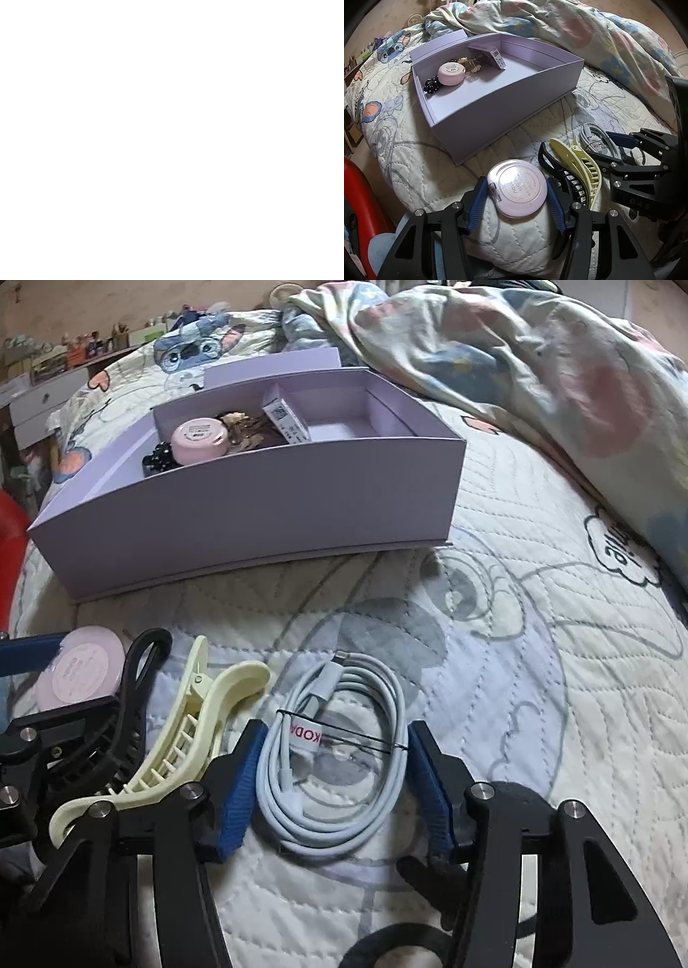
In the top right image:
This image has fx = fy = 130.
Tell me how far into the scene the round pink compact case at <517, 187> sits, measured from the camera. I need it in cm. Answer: 10.7 centimetres
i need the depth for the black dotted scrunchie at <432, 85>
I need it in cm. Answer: 17.7 centimetres
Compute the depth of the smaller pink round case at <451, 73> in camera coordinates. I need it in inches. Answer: 6.9 inches
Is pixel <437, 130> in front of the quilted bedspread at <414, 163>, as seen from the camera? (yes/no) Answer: yes
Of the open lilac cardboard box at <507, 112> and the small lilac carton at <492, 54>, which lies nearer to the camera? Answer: the open lilac cardboard box
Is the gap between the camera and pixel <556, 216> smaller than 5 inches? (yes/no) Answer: yes
